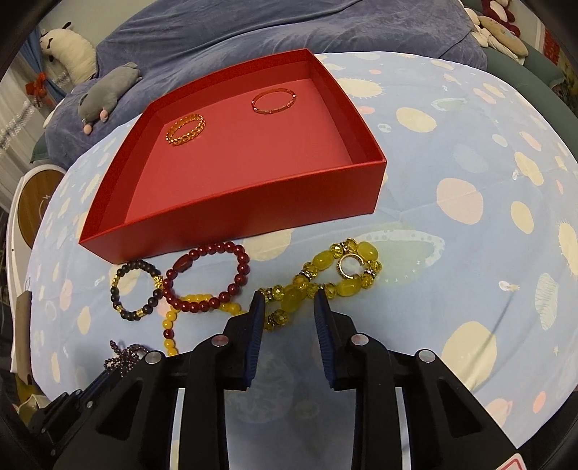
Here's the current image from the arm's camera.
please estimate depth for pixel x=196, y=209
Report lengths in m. The camera is 0.119 metres from pixel x=196, y=209.
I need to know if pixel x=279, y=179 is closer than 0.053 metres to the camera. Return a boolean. False
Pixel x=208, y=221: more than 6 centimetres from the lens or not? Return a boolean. True
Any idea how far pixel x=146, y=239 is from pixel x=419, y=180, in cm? Somewhere around 21.2 centimetres.
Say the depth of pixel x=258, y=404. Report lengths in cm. Roughly 10.7 centimetres from the viewpoint.
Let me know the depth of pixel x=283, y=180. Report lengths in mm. It's roughly 108 millimetres from the lens.
